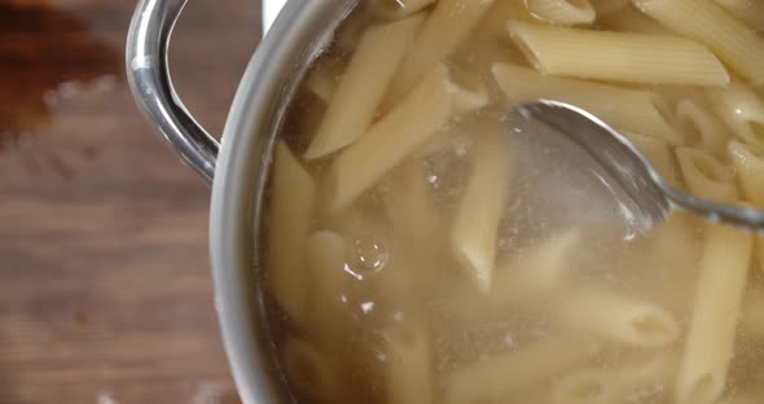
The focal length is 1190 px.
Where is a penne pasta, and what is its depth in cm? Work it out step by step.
Pixel: (617, 55)
Edge pixels: (513, 39), (725, 70)
Span in pixels = √((725 - 513)² + (70 - 39)²) = 214 px
Physical span ≈ 5.2 cm
Distance from the camera = focal length · physical span / span in pixels = 1190 · 5.2 / 214 = 28.9 cm
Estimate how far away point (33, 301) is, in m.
0.357
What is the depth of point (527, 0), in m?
0.295
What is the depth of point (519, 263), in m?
0.290
